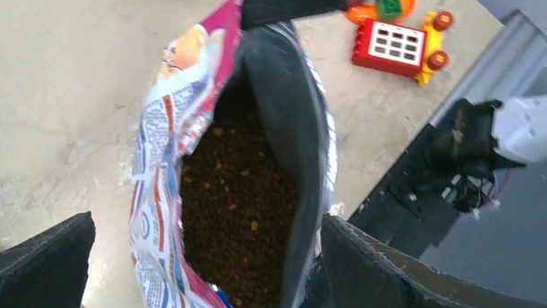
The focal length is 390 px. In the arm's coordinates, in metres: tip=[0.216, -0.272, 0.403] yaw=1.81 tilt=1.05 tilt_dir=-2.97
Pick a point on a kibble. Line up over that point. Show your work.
Kibble: at (239, 211)
Spot straight below the gripper: (188, 230)
Error right in the picture ≈ 0.055 m
Error up in the picture ≈ 0.020 m
Picture right, in the arm's axes = (cos(yaw), sin(yaw)) = (cos(1.81), sin(1.81)) = (-0.237, 0.972)
Picture up, in the arm's axes = (-sin(yaw), cos(yaw)) = (-0.972, -0.237)
Move = error right × picture right + error up × picture up = 0.055 × (-0.237, 0.972) + 0.020 × (-0.972, -0.237) = (-0.032, 0.049) m
Target = tip + move = (0.216, -0.272) + (-0.032, 0.049) = (0.184, -0.223) m
Length of the move = √((-0.032)² + 0.049²) = 0.059 m
Lined up already (within 0.02 m)? 0.059 ≥ 0.02, so no
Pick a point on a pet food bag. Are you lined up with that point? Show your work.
Pet food bag: at (234, 172)
Spot straight below the gripper: (188, 230)
Error right in the picture ≈ 0.050 m
Error up in the picture ≈ 0.065 m
Picture right, in the arm's axes = (cos(yaw), sin(yaw)) = (cos(1.81), sin(1.81)) = (-0.237, 0.972)
Picture up, in the arm's axes = (-sin(yaw), cos(yaw)) = (-0.972, -0.237)
Move = error right × picture right + error up × picture up = 0.050 × (-0.237, 0.972) + 0.065 × (-0.972, -0.237) = (-0.075, 0.033) m
Target = tip + move = (0.216, -0.272) + (-0.075, 0.033) = (0.141, -0.239) m
Length of the move = √((-0.075)² + 0.033²) = 0.082 m
Lined up (within 0.02 m)? 0.082 ≥ 0.02, so no
